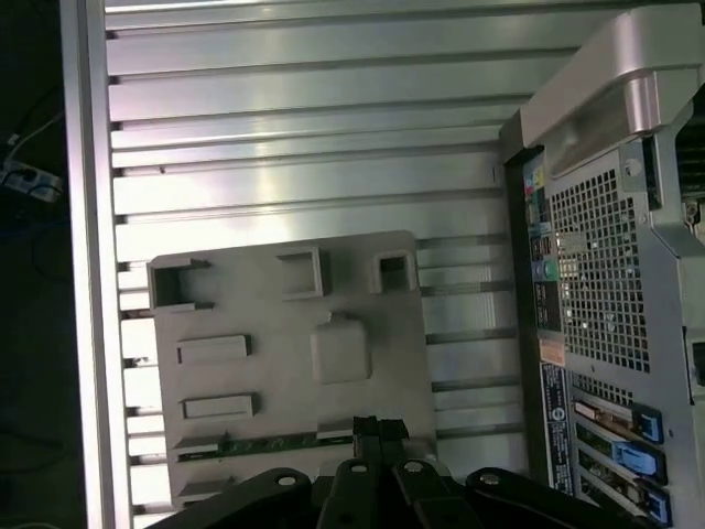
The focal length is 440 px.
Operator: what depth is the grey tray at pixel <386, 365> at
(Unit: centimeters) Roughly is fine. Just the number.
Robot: 36
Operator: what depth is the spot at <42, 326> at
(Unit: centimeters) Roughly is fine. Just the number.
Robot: 117
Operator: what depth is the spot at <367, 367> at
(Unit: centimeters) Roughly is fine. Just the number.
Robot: 22
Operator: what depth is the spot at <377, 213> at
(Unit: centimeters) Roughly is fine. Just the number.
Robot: 37
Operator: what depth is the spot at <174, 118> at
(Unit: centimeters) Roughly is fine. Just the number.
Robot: 37
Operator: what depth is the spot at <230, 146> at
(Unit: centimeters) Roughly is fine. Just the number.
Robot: 37
